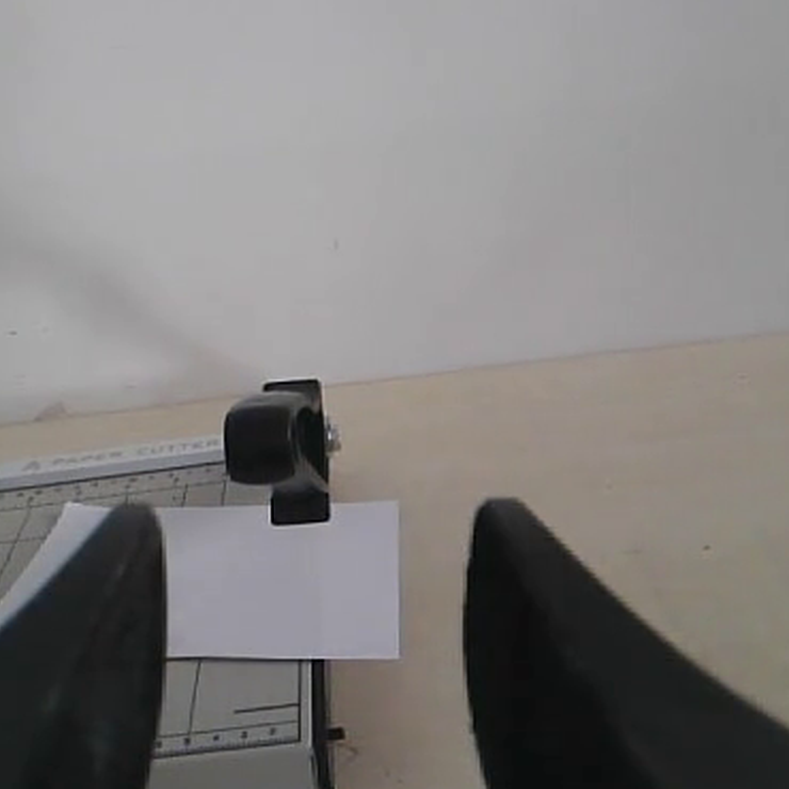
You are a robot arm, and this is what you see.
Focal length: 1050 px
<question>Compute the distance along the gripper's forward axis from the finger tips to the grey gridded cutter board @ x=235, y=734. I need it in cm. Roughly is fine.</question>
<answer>20 centimeters.</answer>
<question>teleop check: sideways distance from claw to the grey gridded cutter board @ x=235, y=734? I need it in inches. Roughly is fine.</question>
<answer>Left 1 inch.</answer>
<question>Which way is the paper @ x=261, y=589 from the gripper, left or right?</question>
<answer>Left.</answer>
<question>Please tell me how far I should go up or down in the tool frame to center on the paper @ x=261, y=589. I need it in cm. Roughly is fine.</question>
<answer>It's 21 centimeters down in the gripper's frame.</answer>
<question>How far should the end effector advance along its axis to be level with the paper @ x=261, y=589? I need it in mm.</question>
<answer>281 millimeters.</answer>
